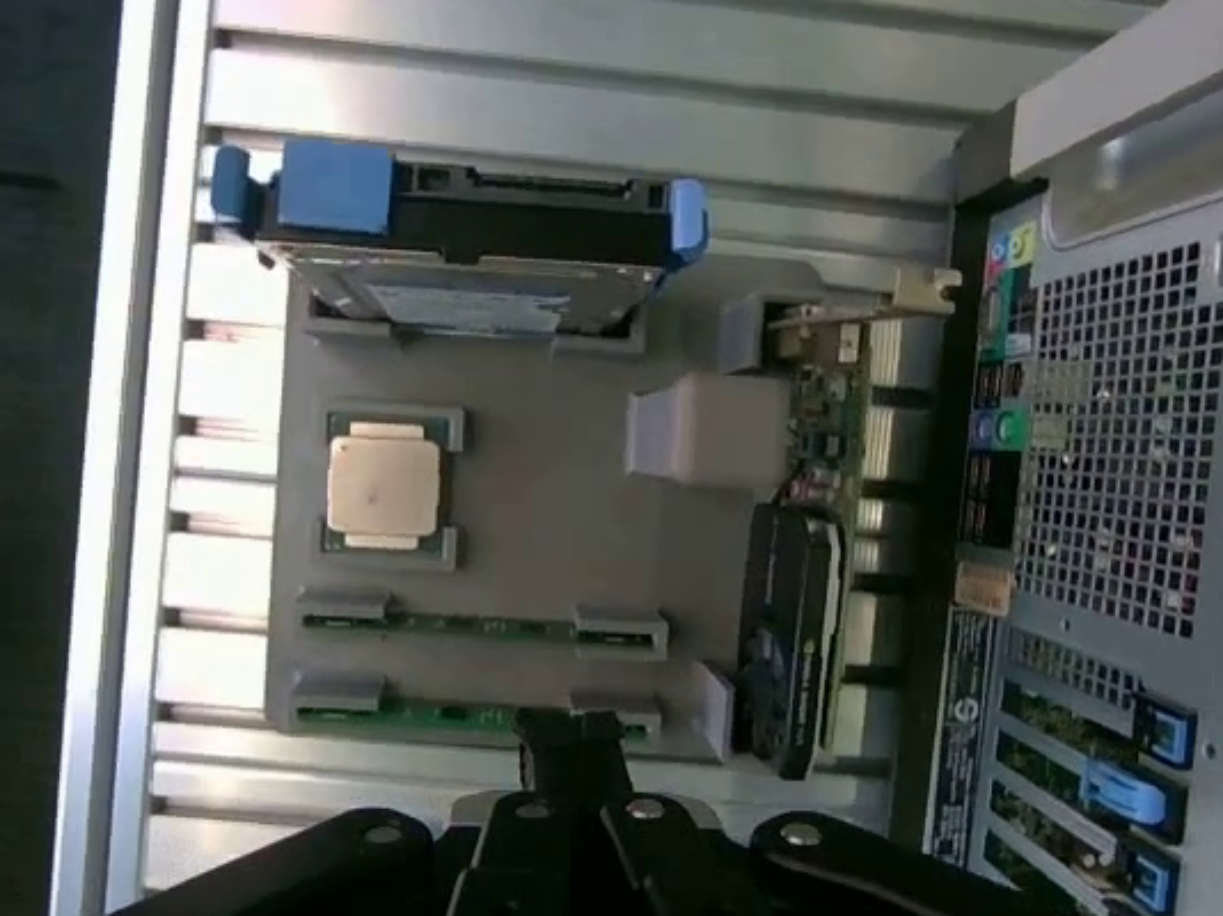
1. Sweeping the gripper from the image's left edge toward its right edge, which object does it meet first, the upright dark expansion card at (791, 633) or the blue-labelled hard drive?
the blue-labelled hard drive
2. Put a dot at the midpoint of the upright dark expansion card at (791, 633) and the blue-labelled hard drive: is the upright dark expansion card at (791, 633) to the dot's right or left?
right
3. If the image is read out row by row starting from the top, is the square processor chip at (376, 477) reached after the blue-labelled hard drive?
yes
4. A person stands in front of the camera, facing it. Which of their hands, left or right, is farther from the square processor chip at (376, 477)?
left
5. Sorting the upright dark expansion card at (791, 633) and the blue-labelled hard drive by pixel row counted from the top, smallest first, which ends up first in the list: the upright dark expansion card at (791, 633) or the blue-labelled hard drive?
the blue-labelled hard drive
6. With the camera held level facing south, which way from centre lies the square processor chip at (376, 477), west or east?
east
